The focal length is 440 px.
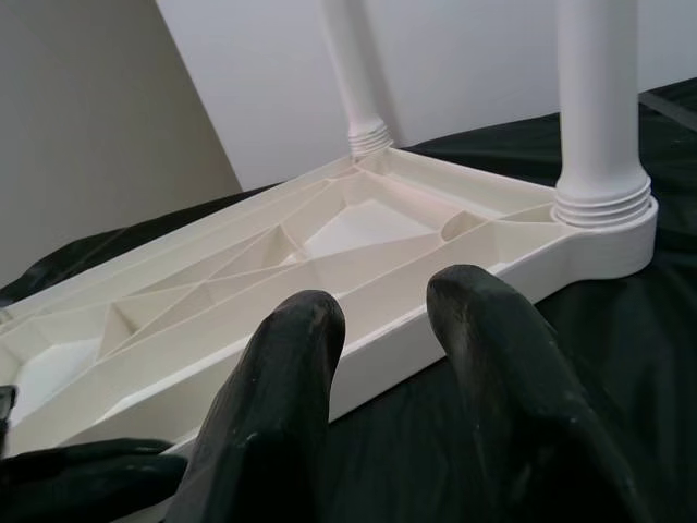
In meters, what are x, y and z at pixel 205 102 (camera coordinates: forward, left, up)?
(0.638, 0.208, 0.221)

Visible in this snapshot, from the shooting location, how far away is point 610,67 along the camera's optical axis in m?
0.221

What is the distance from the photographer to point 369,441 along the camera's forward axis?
0.205 m

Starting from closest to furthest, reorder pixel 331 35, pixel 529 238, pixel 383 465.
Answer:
pixel 383 465
pixel 529 238
pixel 331 35

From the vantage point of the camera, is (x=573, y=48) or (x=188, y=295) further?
(x=188, y=295)

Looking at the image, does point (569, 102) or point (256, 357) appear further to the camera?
point (569, 102)

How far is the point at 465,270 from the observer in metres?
0.097

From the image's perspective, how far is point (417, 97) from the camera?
0.534 m

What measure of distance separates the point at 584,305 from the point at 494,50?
0.354 meters

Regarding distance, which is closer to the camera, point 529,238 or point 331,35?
point 529,238

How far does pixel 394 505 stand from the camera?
174 millimetres

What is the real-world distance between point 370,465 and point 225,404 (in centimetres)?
15.1

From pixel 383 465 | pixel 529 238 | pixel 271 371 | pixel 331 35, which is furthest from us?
pixel 331 35

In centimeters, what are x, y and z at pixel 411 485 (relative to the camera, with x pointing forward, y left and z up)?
(18.0, -2.5, -9.4)

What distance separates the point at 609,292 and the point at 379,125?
0.370m

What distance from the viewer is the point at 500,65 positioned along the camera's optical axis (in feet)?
1.627

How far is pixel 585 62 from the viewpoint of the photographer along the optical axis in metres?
0.224

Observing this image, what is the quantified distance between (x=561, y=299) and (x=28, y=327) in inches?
16.41

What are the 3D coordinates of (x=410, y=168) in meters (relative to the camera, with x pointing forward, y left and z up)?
(0.494, -0.068, 0.098)

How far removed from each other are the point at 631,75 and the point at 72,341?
1.467 feet

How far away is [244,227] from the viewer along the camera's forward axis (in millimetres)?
472

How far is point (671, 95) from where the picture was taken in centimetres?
45.5

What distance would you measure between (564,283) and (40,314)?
42.1 centimetres
